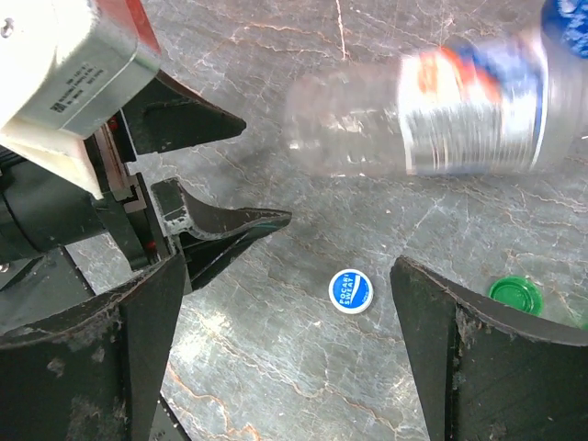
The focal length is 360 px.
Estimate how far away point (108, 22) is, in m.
0.09
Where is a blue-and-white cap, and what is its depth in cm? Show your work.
Position in the image: (350, 287)
Opposite edges: (350, 269), (350, 313)
Apparent size = 313 - 269 = 44 px
Real size ≈ 2.9 cm
Depth = focal length · real size / apparent size = 360 · 2.9 / 44 = 23.7 cm
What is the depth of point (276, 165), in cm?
29.5
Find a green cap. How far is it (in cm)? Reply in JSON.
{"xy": [513, 291], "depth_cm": 23.4}
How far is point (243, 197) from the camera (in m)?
0.29
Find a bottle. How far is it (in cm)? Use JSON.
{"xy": [494, 106], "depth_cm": 19.1}
